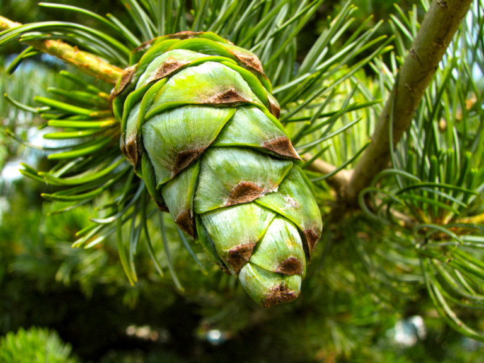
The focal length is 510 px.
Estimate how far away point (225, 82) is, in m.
0.119
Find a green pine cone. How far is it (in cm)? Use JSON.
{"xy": [220, 158], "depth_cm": 11.5}
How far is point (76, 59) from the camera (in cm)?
15.4
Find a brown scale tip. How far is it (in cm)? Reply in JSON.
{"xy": [245, 193], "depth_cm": 11.2}
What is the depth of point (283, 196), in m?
0.114
